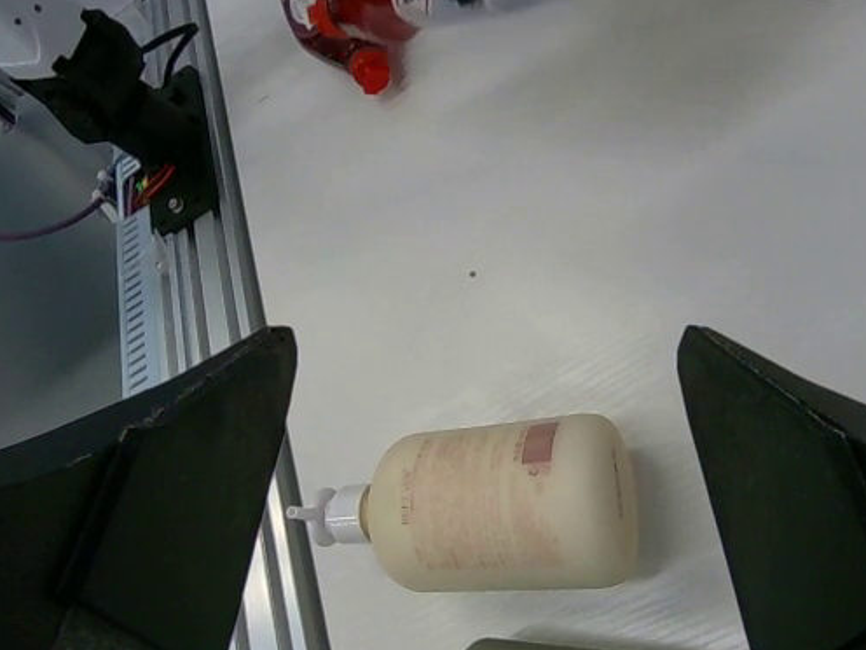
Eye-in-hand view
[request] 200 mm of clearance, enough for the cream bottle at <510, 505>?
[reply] Yes
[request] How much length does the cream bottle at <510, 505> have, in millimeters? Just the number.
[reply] 172
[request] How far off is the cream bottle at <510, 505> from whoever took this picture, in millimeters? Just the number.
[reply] 294
